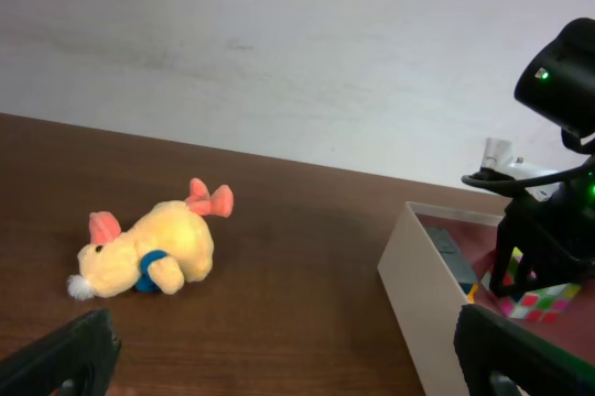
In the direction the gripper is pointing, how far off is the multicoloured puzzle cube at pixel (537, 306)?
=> 21.3 centimetres.
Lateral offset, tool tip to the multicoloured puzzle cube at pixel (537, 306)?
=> 25.9 centimetres to the right.
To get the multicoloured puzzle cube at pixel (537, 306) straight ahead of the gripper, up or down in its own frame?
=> Down.
